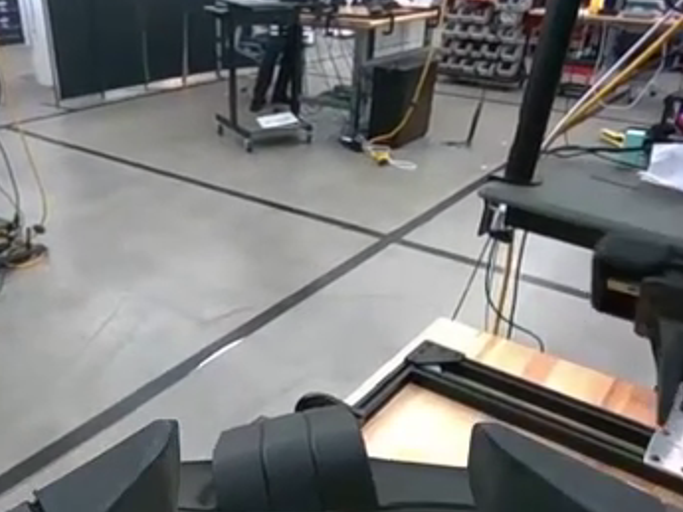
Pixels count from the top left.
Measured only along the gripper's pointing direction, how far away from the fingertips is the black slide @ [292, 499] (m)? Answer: Estimated 0.206 metres.
